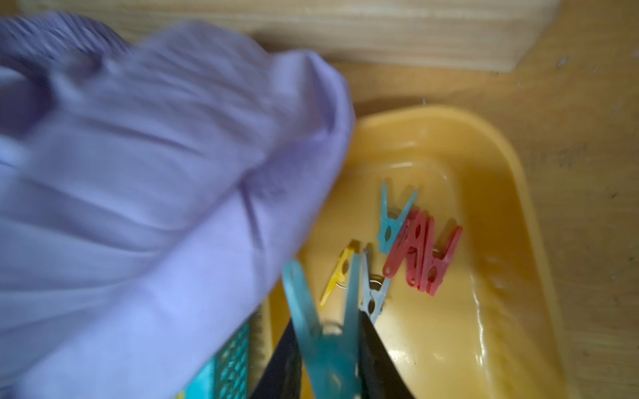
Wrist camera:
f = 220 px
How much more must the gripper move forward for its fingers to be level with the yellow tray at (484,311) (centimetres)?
5.1cm.
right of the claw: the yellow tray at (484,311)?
Yes.
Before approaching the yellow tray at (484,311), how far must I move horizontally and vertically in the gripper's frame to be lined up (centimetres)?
11.7cm right, 5.6cm down.
